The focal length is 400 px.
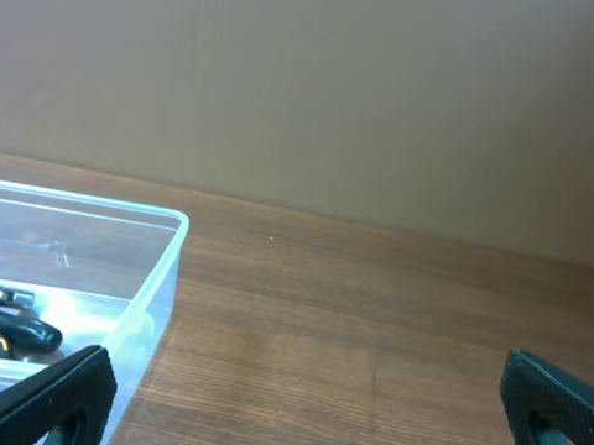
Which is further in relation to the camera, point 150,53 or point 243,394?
point 150,53

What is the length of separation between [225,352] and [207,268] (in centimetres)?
12.8

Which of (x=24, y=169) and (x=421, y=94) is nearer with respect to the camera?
(x=421, y=94)

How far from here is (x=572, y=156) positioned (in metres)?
0.555

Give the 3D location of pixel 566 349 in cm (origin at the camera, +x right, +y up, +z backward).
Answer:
(28.9, -13.6, -41.8)

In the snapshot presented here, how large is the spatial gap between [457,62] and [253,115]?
0.287 meters

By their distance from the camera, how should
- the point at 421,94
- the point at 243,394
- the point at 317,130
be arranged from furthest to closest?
the point at 317,130
the point at 421,94
the point at 243,394

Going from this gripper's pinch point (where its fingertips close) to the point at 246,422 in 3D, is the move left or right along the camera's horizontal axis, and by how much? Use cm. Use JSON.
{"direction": "left", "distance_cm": 3.8}

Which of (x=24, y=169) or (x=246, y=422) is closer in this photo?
(x=246, y=422)

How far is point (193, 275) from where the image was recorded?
435 mm

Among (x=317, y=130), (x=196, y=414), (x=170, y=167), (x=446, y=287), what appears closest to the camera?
(x=196, y=414)

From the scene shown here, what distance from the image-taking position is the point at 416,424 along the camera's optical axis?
305 mm

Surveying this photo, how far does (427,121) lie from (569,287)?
1.006ft

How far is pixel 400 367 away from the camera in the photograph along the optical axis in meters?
0.358

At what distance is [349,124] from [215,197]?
230 millimetres

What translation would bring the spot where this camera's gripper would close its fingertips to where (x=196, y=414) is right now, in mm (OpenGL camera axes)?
(-74, -102, -190)

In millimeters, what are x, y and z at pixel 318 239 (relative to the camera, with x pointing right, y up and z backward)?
(30, -23, -555)

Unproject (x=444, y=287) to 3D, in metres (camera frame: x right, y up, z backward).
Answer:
(0.184, -0.081, -0.493)

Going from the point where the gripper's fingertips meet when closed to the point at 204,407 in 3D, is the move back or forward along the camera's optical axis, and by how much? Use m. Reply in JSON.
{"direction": "forward", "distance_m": 0.197}

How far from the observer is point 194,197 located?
61.2cm

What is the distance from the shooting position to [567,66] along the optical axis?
0.509m

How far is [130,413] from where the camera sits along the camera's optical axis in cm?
27.8

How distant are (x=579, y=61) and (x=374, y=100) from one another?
26.8 centimetres

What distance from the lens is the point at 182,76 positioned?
1.867 ft

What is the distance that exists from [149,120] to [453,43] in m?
0.440

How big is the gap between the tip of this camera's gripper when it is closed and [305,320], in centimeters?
30.7

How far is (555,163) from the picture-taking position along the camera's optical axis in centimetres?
56.2
